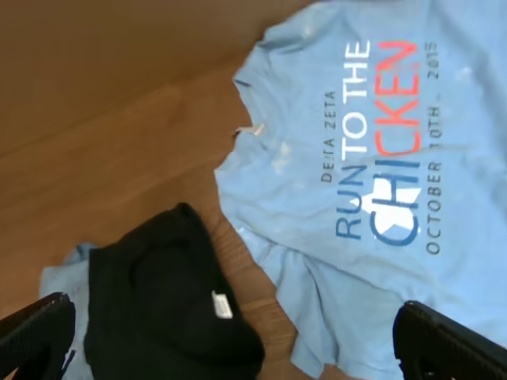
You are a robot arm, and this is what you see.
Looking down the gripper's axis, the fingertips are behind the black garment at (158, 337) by 20.1 centimeters.
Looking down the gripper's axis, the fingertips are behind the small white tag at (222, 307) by 21.6 centimeters.
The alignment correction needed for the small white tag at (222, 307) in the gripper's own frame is 1.6 centimeters left and 21.4 centimeters down.
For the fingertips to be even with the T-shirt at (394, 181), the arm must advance 34.2 centimeters.
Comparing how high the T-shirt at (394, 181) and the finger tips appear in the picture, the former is higher.
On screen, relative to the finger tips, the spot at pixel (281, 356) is lower.
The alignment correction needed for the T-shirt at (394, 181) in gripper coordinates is 20.9 centimeters right and 11.5 centimeters down.
